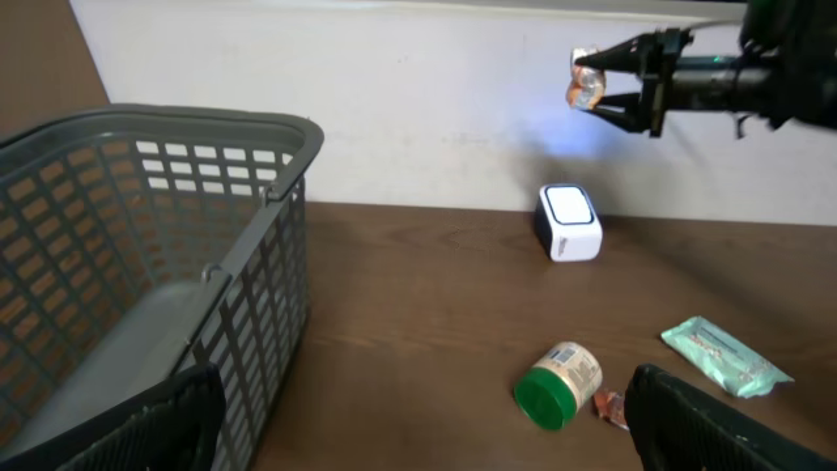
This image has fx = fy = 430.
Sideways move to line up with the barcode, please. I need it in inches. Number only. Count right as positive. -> +6.4
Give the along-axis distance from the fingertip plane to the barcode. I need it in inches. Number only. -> 12.0
